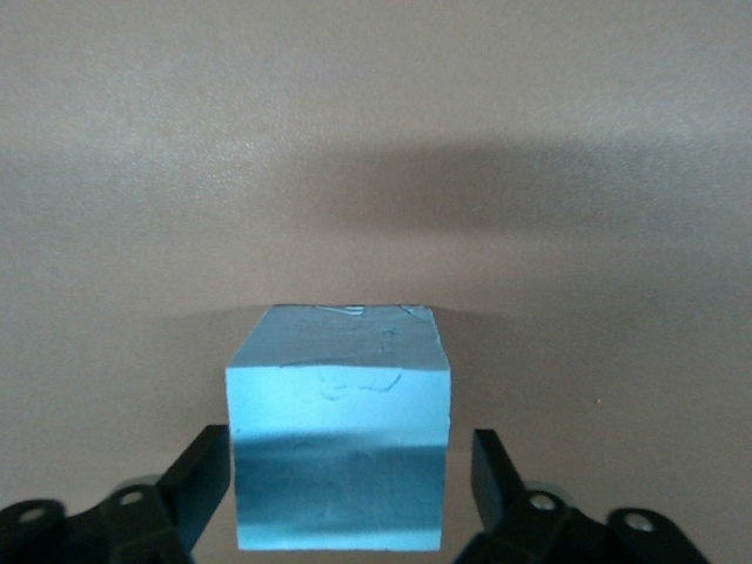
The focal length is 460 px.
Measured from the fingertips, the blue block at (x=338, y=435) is 5.0 cm away.
